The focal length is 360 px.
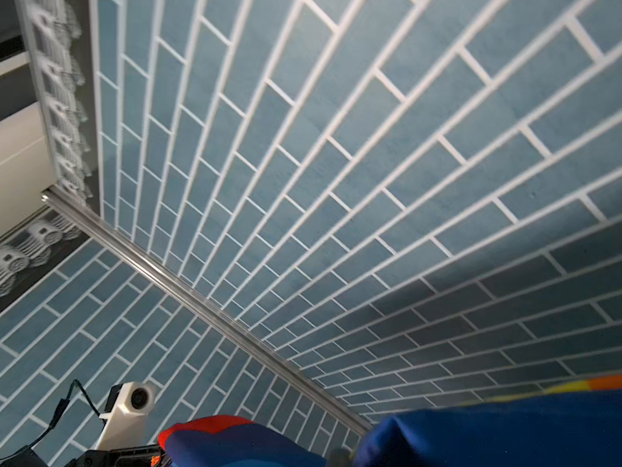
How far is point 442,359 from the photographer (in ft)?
1.911

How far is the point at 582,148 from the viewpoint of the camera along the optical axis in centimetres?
29.0

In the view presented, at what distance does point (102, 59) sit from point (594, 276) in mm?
659

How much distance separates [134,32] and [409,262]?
0.435 metres

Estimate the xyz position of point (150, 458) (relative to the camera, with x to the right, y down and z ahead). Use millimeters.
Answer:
(-148, 198, 347)

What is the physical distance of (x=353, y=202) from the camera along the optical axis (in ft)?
1.532

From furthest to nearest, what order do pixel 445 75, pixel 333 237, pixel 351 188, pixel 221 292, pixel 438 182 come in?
pixel 221 292 → pixel 333 237 → pixel 351 188 → pixel 438 182 → pixel 445 75

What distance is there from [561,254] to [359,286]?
28.8 cm

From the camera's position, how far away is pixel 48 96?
0.636 metres

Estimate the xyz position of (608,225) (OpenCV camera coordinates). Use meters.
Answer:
(0.280, -0.007, 0.315)

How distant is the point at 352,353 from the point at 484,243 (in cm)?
40.3

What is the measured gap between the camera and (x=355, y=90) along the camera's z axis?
368 mm

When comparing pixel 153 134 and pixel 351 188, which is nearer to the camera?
pixel 351 188

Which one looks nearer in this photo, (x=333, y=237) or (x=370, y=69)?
(x=370, y=69)

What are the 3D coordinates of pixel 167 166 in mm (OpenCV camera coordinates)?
(-230, -100, 626)

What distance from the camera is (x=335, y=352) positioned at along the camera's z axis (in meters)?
0.757

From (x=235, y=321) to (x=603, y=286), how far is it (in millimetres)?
746

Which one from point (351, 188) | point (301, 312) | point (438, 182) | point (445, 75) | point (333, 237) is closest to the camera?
point (445, 75)

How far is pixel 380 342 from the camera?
646mm

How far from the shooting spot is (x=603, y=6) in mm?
230

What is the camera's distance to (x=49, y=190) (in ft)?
2.798

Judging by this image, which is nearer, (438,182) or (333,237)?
(438,182)

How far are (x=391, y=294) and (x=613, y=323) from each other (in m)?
0.274
